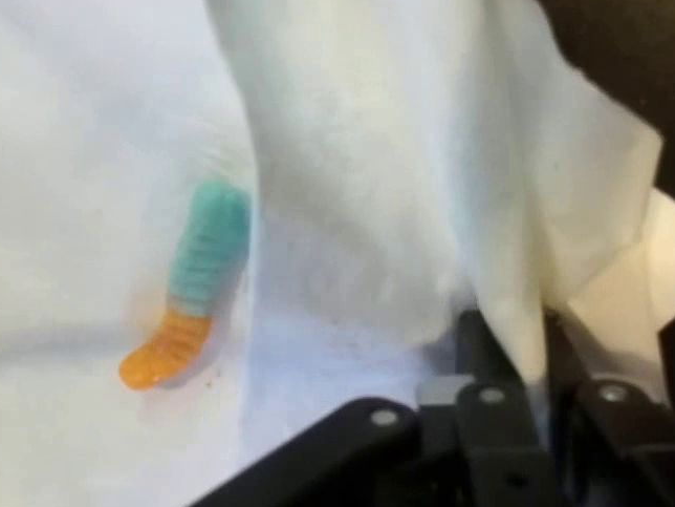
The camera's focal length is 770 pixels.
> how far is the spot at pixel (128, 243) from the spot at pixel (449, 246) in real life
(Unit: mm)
73
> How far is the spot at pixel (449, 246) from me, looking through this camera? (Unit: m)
0.157
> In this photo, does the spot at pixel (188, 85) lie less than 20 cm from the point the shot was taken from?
Yes.
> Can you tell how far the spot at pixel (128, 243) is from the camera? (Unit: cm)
17.7
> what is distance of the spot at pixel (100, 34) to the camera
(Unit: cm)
16.3
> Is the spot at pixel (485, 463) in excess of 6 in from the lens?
No.
